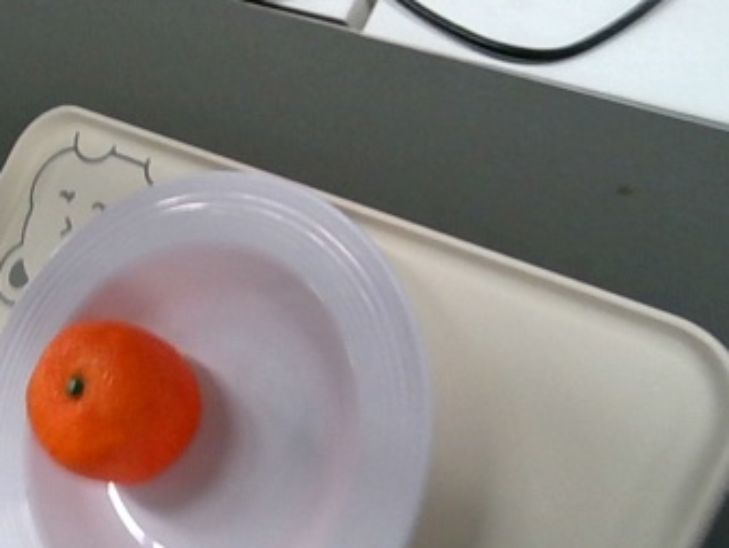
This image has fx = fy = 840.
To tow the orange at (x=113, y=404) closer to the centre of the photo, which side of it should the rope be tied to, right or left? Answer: right
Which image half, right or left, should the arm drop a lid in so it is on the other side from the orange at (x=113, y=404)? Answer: right
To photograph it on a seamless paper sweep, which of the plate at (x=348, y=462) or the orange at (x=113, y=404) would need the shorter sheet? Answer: the orange
